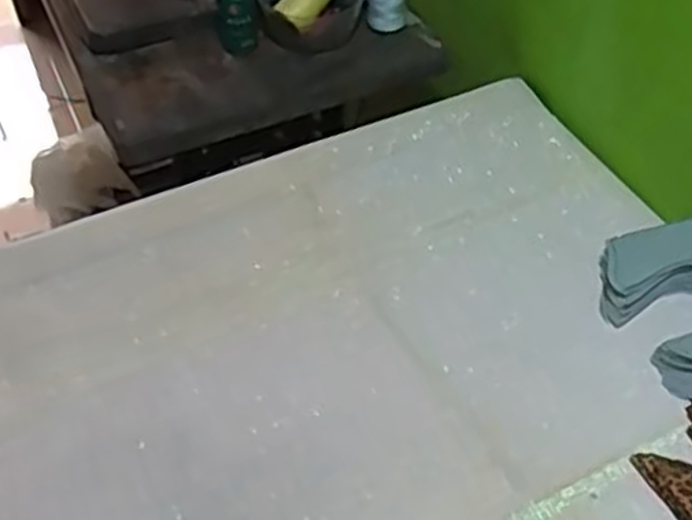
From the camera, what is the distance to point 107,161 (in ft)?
5.63

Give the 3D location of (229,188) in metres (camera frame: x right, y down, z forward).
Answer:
(-0.109, -0.068, 0.830)

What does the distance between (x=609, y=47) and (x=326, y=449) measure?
17.94 inches

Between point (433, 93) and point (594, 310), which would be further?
point (433, 93)

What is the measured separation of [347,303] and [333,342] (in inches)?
1.55

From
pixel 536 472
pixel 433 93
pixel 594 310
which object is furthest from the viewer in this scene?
pixel 433 93

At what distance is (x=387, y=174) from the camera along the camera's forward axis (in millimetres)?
849

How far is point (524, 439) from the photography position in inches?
25.96

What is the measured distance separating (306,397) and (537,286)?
0.22 m

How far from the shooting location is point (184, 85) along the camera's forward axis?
97.3cm

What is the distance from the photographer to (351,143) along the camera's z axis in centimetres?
87.6

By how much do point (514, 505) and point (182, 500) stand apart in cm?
23.5

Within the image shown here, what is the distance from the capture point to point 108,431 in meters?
0.68

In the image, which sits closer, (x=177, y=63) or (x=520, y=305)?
(x=520, y=305)

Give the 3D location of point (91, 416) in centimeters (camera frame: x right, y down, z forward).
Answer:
(-19.1, 11.7, 68.7)

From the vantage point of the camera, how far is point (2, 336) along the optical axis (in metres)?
0.74

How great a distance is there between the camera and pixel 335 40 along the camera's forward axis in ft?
3.26

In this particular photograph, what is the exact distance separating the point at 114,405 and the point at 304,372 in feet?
0.48

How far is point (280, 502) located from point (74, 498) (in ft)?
0.47

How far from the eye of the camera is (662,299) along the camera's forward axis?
0.72 meters

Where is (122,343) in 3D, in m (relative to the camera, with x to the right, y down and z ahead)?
(-0.180, 0.067, 0.732)

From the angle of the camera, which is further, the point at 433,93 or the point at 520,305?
the point at 433,93

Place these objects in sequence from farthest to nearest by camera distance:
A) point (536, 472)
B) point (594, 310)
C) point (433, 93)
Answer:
point (433, 93) → point (594, 310) → point (536, 472)
